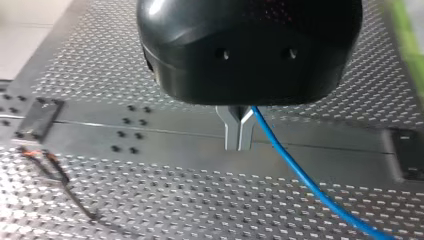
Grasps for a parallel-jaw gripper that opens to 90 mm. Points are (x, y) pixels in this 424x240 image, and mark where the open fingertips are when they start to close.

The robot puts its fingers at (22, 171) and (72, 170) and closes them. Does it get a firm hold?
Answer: Yes

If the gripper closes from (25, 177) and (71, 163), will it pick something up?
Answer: Yes

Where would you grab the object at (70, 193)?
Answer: [[21, 163], [75, 173]]

